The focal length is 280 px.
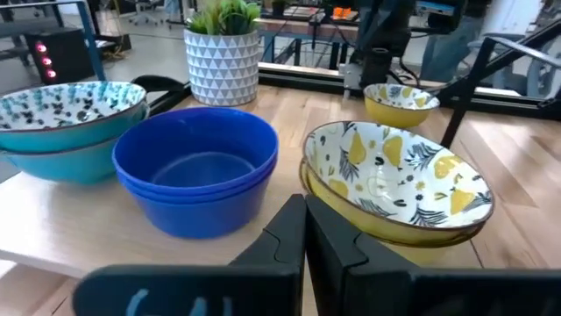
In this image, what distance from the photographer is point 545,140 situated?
492 millimetres

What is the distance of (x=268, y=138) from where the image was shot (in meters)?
0.240

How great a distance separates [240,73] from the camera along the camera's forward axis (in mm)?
506

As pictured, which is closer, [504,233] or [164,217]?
[164,217]

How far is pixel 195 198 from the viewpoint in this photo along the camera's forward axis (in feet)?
0.583

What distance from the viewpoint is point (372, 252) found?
0.064 meters

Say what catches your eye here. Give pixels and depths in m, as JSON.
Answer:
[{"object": "bowls", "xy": [197, 167], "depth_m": 0.268}]

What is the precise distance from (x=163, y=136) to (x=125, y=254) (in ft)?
0.328

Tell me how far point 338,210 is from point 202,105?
427 millimetres

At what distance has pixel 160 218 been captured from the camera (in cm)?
19.4

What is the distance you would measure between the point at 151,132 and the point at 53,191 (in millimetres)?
104

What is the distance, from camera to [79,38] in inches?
114.05

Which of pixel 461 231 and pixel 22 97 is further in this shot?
pixel 22 97

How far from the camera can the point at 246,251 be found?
0.064m

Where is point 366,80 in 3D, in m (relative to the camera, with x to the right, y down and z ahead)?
(0.177, -0.169, 0.594)

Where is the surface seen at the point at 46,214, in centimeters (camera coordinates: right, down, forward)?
(-18.8, 4.3, 22.3)

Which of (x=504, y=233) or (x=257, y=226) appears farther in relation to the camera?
(x=504, y=233)

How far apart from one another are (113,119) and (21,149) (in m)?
0.063
